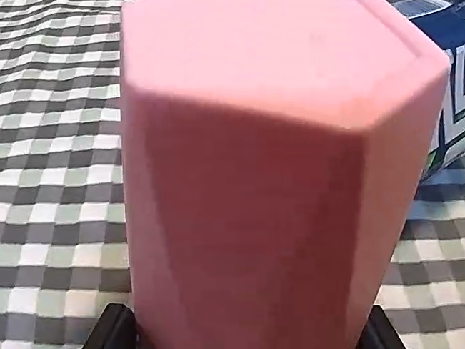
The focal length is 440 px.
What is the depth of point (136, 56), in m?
0.062
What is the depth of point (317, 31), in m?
0.067
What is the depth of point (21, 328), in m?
0.122
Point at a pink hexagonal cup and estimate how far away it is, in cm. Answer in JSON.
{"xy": [281, 104], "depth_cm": 5.5}
